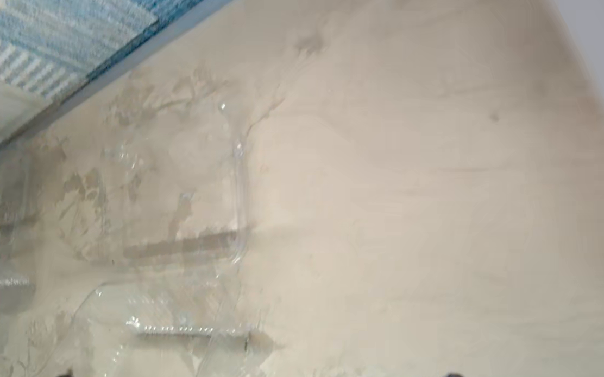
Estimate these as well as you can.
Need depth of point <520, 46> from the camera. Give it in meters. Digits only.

0.235

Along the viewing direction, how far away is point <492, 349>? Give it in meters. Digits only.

0.227

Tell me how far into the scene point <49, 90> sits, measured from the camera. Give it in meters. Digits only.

0.425

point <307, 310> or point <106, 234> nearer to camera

point <307, 310>

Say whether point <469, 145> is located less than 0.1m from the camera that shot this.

Nope

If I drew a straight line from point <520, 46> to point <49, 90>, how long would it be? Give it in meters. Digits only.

0.485

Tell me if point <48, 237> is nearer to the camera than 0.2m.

Nope

